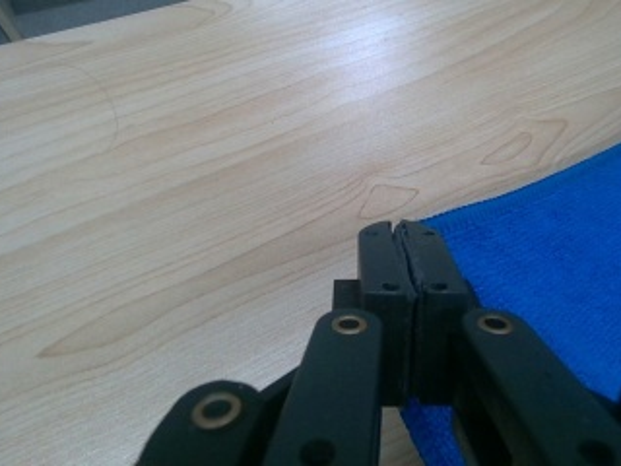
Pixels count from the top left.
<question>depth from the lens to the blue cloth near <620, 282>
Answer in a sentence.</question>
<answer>The distance from the camera to the blue cloth near <620, 282> comes out to 15.8 cm.</answer>
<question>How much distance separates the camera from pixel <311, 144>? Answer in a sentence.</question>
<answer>Pixel <311, 144> sits 20.3 cm from the camera.</answer>
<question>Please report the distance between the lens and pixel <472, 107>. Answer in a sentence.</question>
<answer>Pixel <472, 107> sits 21.7 cm from the camera.</answer>
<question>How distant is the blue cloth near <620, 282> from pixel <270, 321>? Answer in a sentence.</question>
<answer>Going straight from pixel <270, 321> to the blue cloth near <620, 282> covers 14.0 cm.</answer>
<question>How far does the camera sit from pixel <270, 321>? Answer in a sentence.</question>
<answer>Pixel <270, 321> is at a depth of 15.7 cm.</answer>
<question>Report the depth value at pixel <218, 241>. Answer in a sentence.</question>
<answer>The distance from the camera to pixel <218, 241> is 17.5 cm.</answer>
